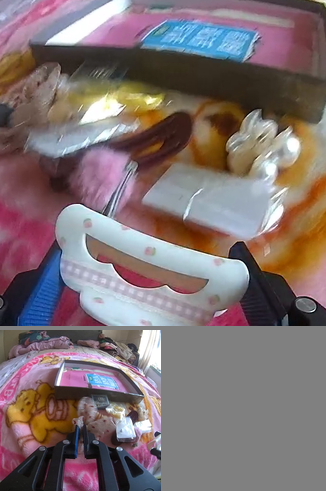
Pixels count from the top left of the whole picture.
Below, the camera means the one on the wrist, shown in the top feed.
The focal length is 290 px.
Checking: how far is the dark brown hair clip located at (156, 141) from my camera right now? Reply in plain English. Looks like 0.190 m.
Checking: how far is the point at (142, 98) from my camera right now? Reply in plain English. Looks like 0.215 m.
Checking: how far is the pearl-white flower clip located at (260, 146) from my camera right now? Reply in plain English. Looks like 0.168 m.
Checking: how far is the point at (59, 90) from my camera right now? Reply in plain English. Looks like 0.207 m.
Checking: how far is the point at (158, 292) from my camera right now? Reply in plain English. Looks like 0.092 m.
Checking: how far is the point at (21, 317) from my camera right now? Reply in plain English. Looks like 0.063 m.
